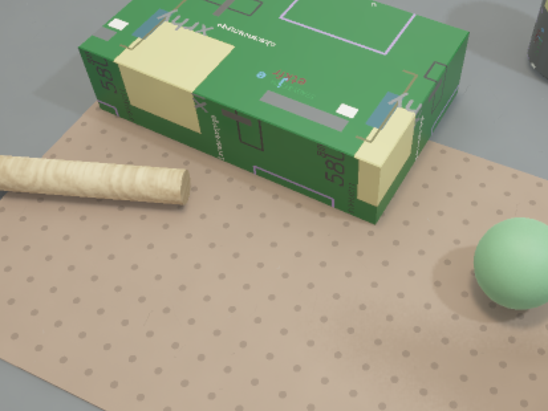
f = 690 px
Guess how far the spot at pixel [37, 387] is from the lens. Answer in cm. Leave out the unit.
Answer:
41.5
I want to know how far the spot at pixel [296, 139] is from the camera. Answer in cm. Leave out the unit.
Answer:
44.8
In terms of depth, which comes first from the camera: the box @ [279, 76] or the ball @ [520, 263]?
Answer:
ball
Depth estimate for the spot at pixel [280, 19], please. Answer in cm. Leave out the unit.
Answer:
51.7
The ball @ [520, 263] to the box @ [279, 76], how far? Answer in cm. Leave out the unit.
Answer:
20.7
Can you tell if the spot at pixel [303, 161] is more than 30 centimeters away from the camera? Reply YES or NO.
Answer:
YES
